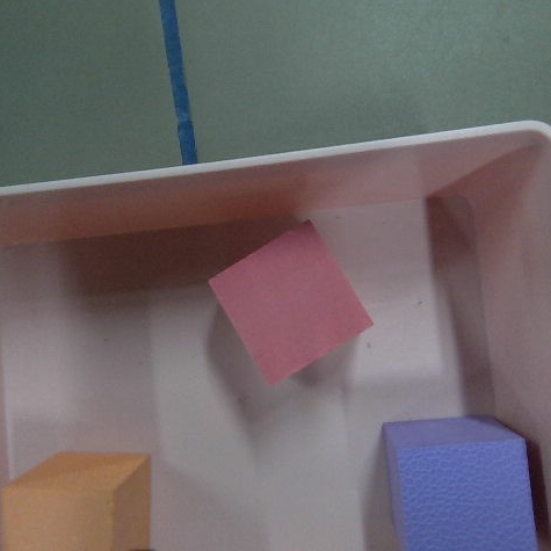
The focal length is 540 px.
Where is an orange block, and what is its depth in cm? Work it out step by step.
Location: (81, 501)
Edges: (2, 501), (150, 501)
Size in the image = 150 - 2 = 148 px
Actual size ≈ 8.1 cm
Depth = focal length * actual size / size in the image = 540 * 8.1 / 148 = 29.6 cm
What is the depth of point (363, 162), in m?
0.245
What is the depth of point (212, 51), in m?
0.343
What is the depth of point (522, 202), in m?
0.255
